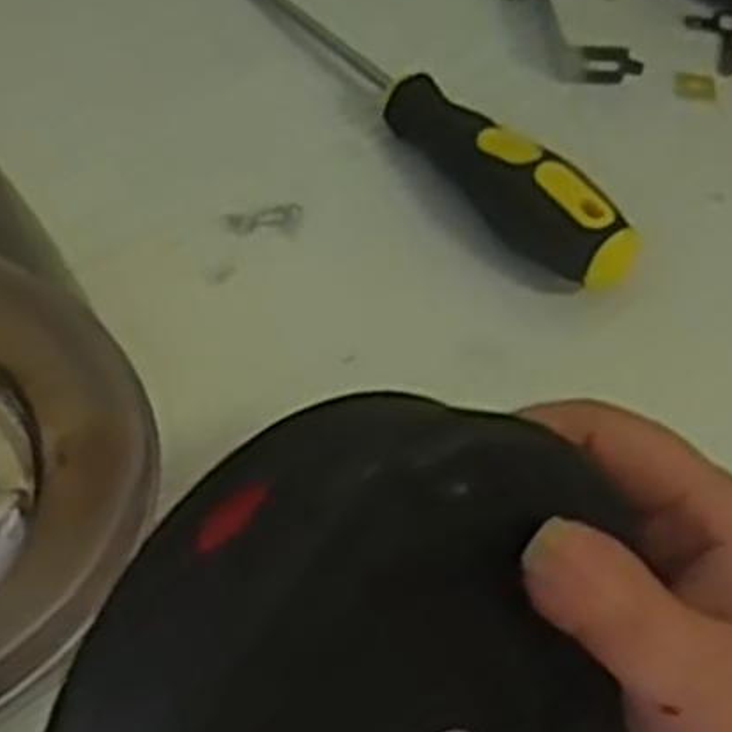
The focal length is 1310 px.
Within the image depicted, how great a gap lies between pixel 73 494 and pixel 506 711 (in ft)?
0.347

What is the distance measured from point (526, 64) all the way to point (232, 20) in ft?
0.362

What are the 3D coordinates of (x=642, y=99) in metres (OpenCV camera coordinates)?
(0.102, -0.098, 0.477)

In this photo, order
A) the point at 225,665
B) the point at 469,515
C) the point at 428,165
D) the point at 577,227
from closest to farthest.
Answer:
the point at 225,665, the point at 469,515, the point at 577,227, the point at 428,165

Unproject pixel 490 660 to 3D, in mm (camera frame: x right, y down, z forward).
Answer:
(24, 56, 250)

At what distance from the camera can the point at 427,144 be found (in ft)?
1.441

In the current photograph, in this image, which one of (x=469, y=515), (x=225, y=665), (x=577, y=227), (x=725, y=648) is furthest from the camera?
(x=577, y=227)

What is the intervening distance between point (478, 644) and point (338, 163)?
0.232 m

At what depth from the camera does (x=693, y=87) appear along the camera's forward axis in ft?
1.558

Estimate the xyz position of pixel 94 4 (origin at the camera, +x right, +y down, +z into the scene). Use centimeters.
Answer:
(-10.1, -13.6, 49.5)

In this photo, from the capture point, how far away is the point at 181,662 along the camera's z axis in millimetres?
187

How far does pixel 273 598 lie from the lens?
0.629 ft

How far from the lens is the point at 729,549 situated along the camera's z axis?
0.272 m

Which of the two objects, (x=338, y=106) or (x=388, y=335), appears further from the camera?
(x=338, y=106)

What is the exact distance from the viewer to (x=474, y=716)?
24.8cm

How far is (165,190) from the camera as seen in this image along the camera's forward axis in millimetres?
430

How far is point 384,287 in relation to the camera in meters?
0.406

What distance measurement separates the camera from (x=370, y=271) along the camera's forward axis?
1.347 feet

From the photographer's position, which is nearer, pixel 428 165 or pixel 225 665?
pixel 225 665

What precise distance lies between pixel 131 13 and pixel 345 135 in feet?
0.340

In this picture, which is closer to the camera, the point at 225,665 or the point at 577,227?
the point at 225,665

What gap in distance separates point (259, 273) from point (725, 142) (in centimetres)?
17.9

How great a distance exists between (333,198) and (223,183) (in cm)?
3.6
